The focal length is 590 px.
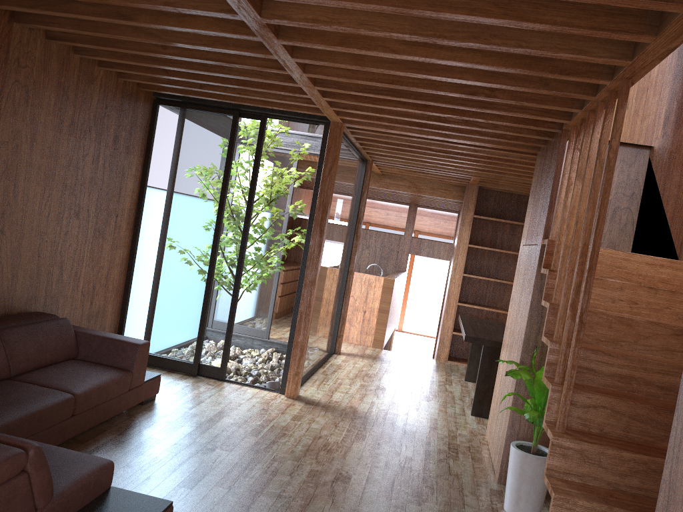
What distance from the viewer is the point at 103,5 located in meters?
3.01

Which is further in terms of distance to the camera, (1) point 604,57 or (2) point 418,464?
(2) point 418,464

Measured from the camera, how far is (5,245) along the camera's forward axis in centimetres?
362

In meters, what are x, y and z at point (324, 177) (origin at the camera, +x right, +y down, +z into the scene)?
(-0.22, -0.67, 4.81)

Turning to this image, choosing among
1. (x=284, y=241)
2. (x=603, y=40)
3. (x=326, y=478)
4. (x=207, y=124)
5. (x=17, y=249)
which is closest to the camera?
(x=603, y=40)

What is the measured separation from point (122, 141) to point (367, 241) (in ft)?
19.6

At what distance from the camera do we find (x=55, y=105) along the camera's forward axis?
152 inches

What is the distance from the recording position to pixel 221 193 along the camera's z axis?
4.96m

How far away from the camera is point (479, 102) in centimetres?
356

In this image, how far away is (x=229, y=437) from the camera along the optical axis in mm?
3814

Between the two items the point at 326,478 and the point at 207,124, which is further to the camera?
the point at 207,124

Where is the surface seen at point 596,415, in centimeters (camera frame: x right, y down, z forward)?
(114, 72, 274)

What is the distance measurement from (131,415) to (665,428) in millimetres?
3137

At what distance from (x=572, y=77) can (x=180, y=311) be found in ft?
12.0

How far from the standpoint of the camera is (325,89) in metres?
3.73

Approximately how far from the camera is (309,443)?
3.94 meters

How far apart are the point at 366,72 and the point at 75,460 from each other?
244cm

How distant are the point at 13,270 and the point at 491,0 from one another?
10.6ft

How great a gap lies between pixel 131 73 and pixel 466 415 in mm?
3971

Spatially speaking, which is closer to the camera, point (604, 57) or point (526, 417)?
point (604, 57)

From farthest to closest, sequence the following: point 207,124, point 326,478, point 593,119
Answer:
1. point 207,124
2. point 326,478
3. point 593,119

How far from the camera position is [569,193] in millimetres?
3400

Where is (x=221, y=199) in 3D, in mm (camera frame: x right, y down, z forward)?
(-1086, -502, 4963)
